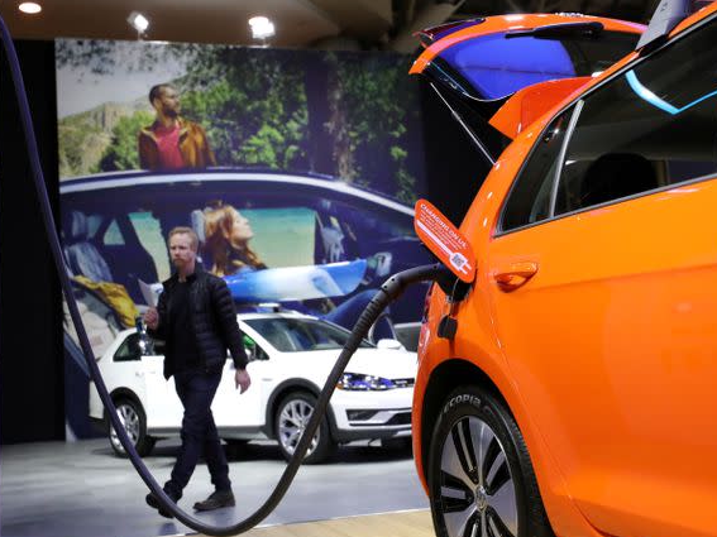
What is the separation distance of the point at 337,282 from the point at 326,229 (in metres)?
0.62

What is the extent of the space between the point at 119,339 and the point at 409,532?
498 centimetres

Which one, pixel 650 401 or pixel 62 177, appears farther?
pixel 62 177

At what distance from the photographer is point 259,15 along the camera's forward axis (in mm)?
10780

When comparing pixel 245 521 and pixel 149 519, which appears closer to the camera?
pixel 245 521

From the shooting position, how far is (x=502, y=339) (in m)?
2.48

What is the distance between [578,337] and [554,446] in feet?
0.98

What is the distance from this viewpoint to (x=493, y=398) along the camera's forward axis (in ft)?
8.52

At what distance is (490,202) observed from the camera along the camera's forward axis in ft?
9.21

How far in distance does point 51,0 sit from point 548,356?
9.27 m

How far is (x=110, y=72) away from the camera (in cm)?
992

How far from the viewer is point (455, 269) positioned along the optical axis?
270 centimetres

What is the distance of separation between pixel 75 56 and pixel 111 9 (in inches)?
37.3

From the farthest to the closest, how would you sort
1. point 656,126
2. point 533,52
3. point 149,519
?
point 149,519
point 533,52
point 656,126

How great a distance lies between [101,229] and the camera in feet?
32.1

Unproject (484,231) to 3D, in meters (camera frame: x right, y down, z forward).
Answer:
(0.37, -0.11, 2.75)

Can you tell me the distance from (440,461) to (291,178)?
7.76m

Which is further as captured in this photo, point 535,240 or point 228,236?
point 228,236

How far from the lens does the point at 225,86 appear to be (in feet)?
33.8

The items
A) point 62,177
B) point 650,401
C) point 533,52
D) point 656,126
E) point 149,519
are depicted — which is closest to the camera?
point 650,401

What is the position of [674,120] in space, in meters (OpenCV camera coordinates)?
(0.76, -0.36, 2.25)

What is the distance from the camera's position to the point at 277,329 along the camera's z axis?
7.86m

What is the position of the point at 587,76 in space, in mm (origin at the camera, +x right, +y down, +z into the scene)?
(794, -668, 3237)
